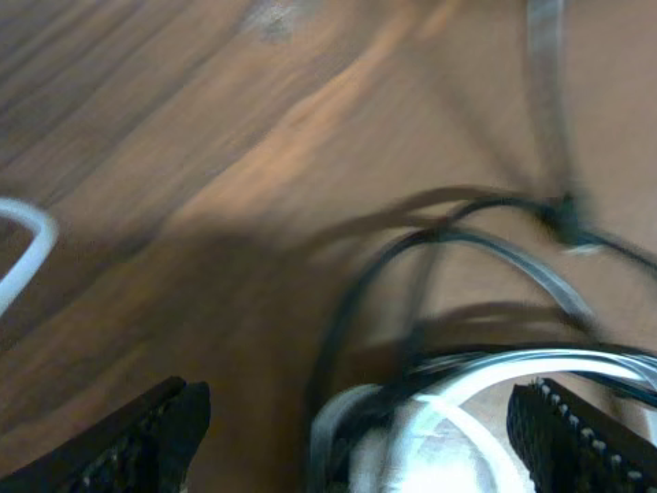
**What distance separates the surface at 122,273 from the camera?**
Roughly 13.0 centimeters.

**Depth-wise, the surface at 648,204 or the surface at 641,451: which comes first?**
It's the surface at 641,451.

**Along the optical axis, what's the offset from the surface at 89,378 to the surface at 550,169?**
Looks like 4.0 centimeters.

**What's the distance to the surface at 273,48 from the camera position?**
Around 15.4 centimeters.

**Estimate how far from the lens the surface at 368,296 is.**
Around 14.0 centimeters.

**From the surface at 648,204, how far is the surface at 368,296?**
12.2 centimeters or so.

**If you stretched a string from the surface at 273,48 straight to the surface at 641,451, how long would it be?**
It comes to 14.9 centimeters.

